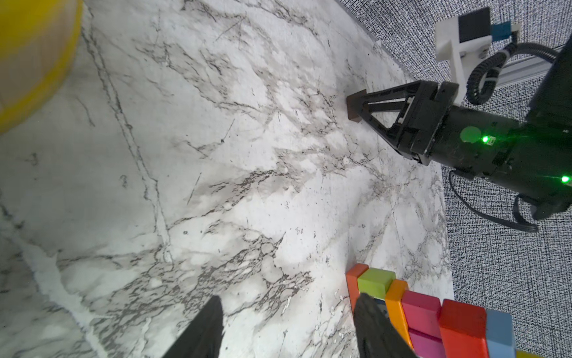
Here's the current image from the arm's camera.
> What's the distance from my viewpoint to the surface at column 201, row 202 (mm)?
152 millimeters.
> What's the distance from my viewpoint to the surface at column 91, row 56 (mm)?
119 millimeters.
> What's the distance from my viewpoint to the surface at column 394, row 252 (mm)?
354 millimeters.
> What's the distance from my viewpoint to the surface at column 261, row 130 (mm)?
193 millimeters.
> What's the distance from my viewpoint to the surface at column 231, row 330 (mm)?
158 millimeters.
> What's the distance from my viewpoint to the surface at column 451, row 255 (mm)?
647 millimeters.
